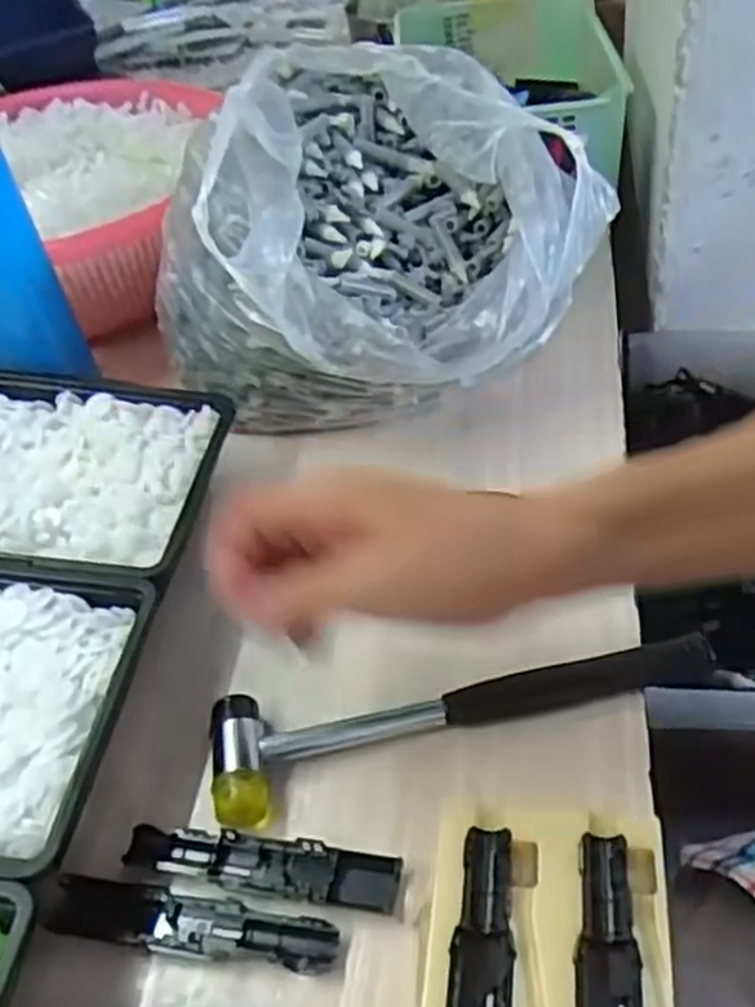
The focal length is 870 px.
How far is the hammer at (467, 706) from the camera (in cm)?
40.8
